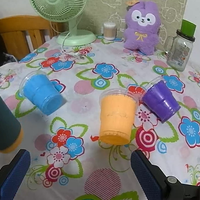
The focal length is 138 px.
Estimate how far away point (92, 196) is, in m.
0.189
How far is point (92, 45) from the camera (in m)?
0.501
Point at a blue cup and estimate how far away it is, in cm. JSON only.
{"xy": [42, 95], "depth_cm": 26.3}
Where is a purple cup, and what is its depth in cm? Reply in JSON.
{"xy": [161, 100], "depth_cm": 23.9}
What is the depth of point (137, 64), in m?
0.404
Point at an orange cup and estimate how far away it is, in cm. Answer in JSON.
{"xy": [117, 117], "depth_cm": 21.3}
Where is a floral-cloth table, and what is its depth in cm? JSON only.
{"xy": [103, 184], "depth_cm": 20.1}
